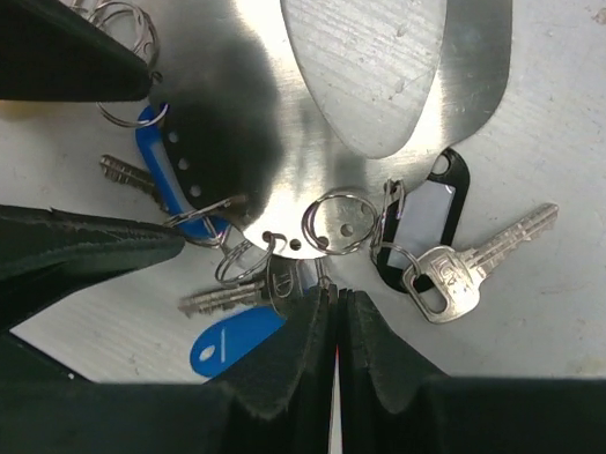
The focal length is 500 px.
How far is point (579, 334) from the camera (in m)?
0.16
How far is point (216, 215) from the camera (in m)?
0.17
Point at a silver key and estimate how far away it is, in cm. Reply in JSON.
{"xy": [457, 270], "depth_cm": 16.1}
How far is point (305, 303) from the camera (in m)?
0.12
